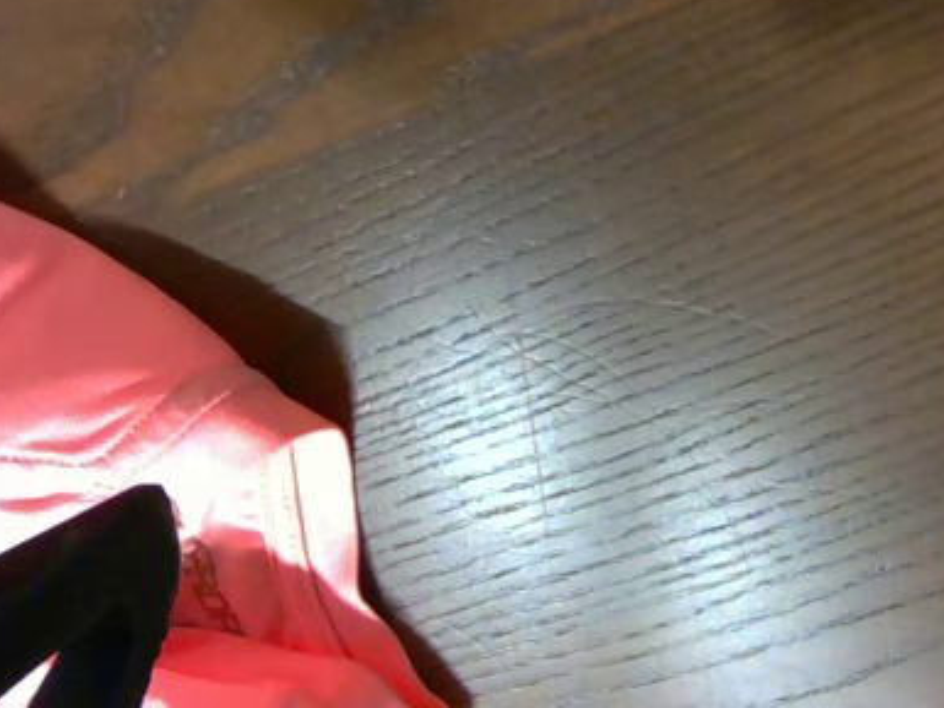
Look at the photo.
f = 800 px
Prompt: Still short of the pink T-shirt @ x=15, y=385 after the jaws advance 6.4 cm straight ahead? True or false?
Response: false

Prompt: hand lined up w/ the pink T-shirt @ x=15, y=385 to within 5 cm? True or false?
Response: false

